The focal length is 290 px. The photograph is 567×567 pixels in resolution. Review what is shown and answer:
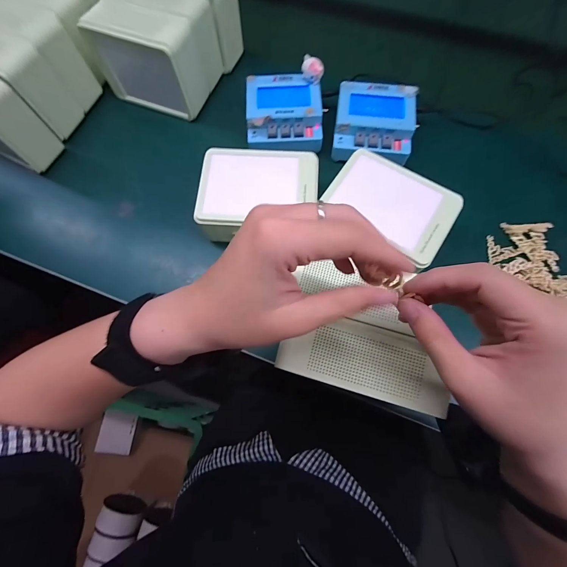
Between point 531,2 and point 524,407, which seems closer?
point 524,407

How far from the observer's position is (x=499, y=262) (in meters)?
0.35

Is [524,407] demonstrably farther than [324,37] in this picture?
No

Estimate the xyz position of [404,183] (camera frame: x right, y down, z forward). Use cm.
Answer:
(13.9, -11.5, 33.0)

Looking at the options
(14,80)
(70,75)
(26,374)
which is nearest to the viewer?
(26,374)

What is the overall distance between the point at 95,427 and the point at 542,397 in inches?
38.01

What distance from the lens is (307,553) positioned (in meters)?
0.19

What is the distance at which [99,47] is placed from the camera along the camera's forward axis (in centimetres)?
38.3

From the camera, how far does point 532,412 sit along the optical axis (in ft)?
0.46

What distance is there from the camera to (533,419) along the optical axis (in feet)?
0.46

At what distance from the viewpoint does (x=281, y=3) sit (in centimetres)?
57.2

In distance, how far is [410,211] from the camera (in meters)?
0.33

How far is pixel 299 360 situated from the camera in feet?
0.75

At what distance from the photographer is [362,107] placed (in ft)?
1.24

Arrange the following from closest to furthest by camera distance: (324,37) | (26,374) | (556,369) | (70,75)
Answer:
(556,369) < (26,374) < (70,75) < (324,37)

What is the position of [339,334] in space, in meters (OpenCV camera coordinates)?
(0.046, 0.042, 0.233)

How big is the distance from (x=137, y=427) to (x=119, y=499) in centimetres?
16.7

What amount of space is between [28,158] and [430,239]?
51.9 cm

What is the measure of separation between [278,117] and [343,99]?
0.09 m

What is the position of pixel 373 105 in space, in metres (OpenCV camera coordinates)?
(0.119, -0.236, 0.380)

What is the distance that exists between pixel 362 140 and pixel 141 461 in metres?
0.92

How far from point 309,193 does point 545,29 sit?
475 millimetres

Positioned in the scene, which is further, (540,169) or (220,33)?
(220,33)
